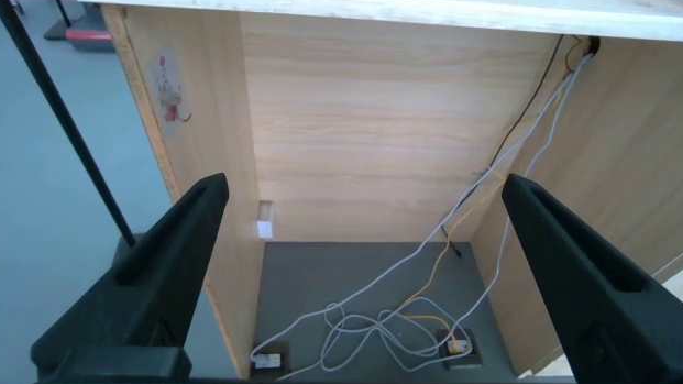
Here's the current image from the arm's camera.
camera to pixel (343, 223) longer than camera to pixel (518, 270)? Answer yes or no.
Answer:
Yes
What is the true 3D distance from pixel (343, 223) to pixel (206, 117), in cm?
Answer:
72.6
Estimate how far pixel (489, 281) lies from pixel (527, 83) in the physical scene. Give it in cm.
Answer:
61.3
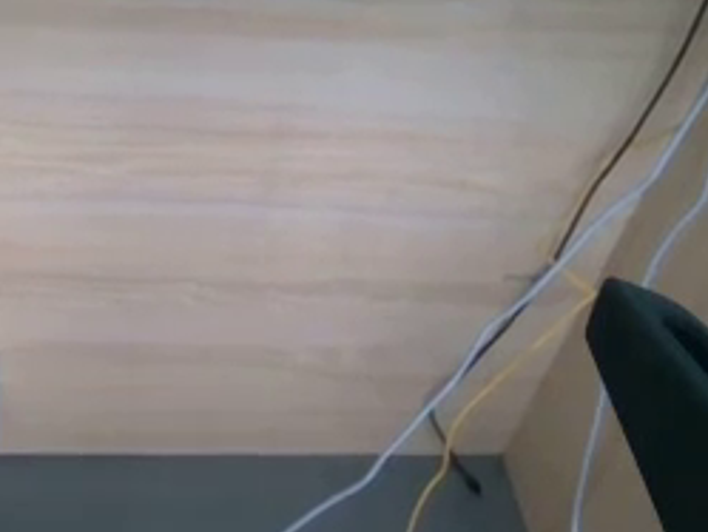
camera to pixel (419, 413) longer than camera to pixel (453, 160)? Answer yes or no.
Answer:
Yes
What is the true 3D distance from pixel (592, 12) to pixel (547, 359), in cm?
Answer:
45.8
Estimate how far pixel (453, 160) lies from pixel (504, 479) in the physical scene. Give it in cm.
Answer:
50.7
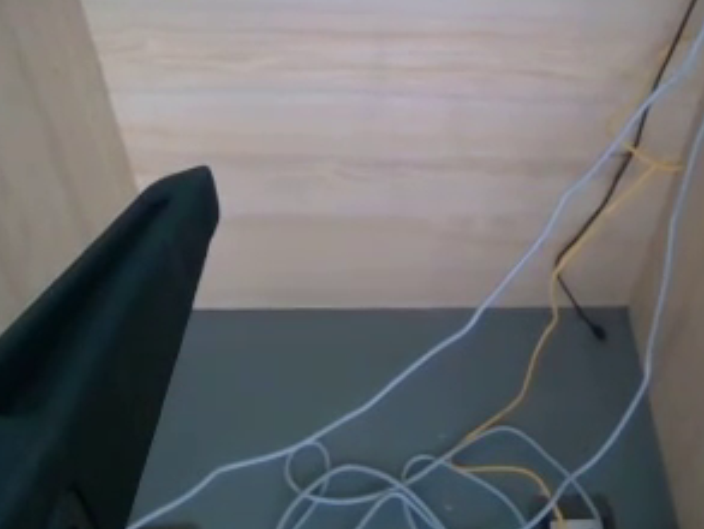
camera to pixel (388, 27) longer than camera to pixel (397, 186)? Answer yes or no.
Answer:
No
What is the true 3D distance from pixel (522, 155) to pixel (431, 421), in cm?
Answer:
40.1
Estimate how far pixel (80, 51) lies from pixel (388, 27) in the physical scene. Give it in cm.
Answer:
33.4
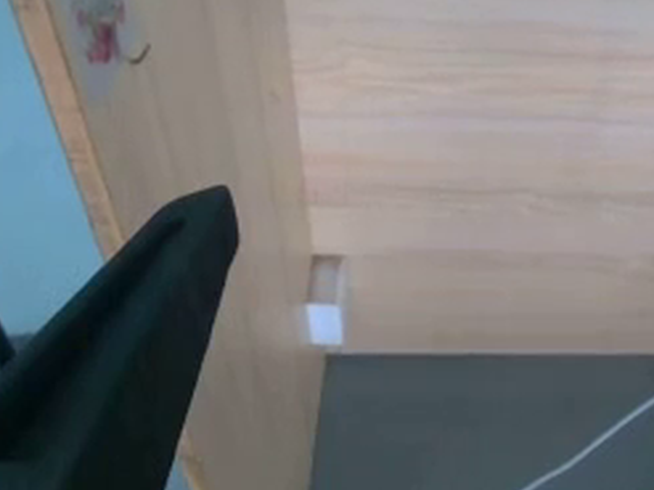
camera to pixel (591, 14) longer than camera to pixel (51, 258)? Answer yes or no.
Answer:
No
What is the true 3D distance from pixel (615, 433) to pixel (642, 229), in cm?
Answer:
28.5
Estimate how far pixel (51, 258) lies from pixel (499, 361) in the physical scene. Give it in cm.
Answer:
66.4
